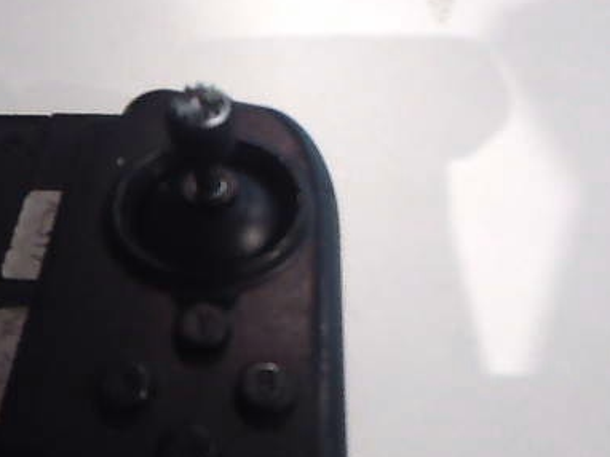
Estimate the camera's range to the spot at [510, 441]. Tell me briefly.
5.2 in.

For the log: distance between the spot at [510, 441] and the spot at [358, 135]? Tell me briefly.
I'd say 2.9 in.

Which lies at the greater depth: the spot at [609, 152] or the spot at [554, 449]? Tell me briefly.
The spot at [609, 152] is deeper.

From the camera's viewpoint, is the spot at [294, 440] closer in than the spot at [604, 173]?
Yes

Please report the distance between the lens and the spot at [87, 227]. Tell me briefly.
Around 4.2 in.

Estimate depth: the spot at [358, 135]. Tell me briefly.
6.6 in, roughly.

Work out how far the spot at [554, 449] is from the spot at [609, 152]. Tell me briefly.
Just about 2.8 in.

